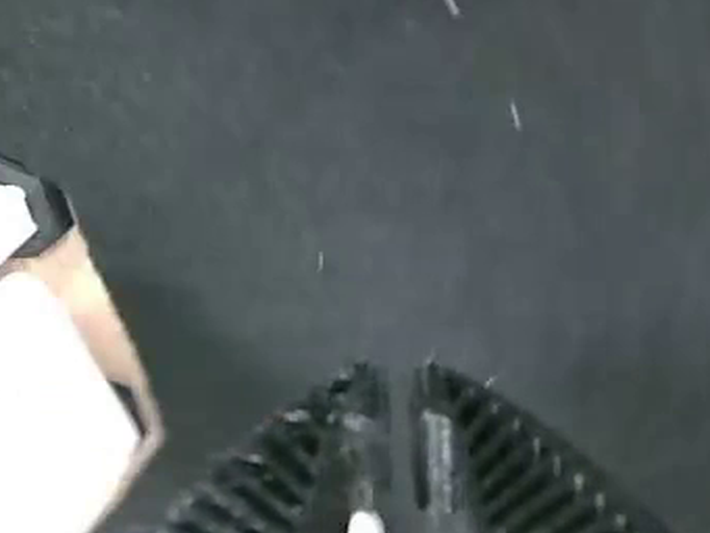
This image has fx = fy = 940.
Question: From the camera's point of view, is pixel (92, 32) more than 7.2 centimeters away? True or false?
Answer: True

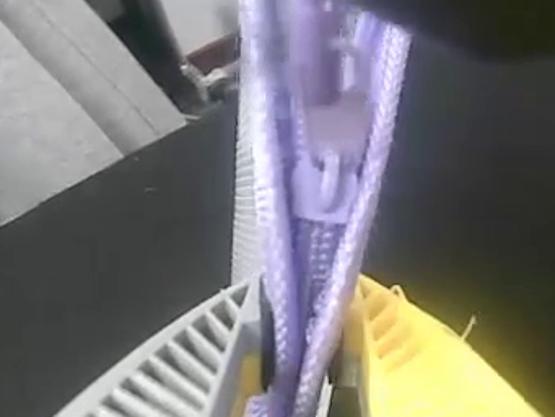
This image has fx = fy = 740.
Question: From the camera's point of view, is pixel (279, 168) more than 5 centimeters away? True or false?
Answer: True

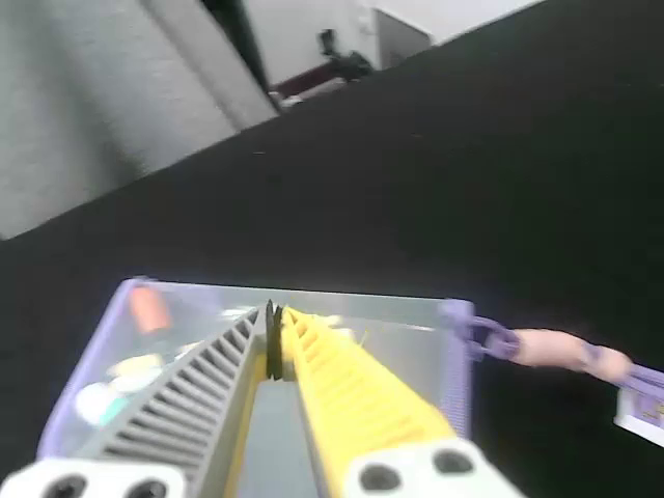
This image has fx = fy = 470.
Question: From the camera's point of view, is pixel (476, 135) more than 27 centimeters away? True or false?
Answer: True

